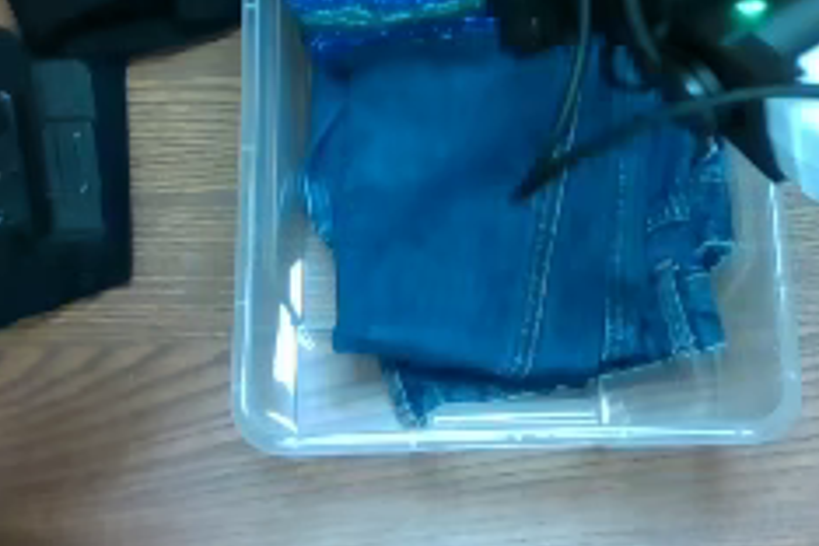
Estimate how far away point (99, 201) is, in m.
0.600
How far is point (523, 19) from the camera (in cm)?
74.5
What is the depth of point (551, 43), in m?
0.755
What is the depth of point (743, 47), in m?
0.582
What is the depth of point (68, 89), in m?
0.591
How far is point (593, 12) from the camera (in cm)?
70.4
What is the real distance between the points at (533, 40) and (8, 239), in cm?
27.2
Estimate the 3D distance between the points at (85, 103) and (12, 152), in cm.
3.5
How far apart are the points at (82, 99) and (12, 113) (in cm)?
3.2
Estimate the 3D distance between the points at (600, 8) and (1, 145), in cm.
26.4
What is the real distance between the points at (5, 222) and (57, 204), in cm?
2.5
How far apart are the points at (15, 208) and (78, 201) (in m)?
0.027
